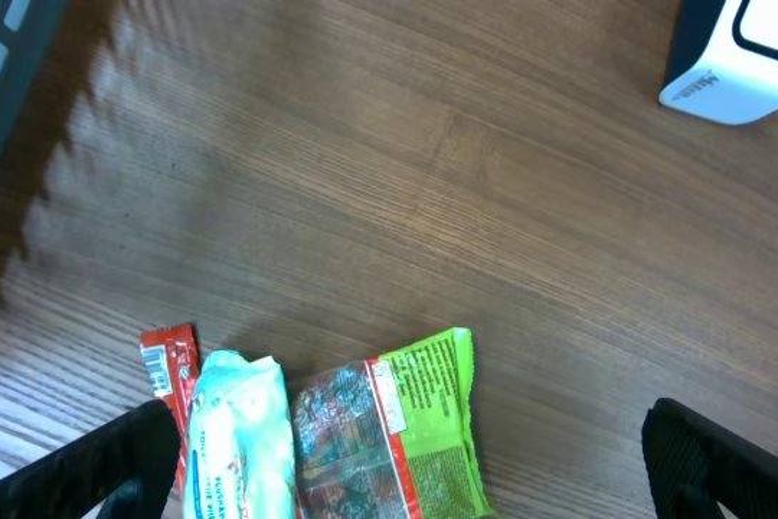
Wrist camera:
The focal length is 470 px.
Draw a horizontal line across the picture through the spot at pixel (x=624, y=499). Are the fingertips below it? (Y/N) N
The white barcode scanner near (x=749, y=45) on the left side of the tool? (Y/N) N
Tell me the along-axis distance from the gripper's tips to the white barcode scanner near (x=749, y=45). ~284 millimeters
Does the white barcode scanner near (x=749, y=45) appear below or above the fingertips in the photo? above
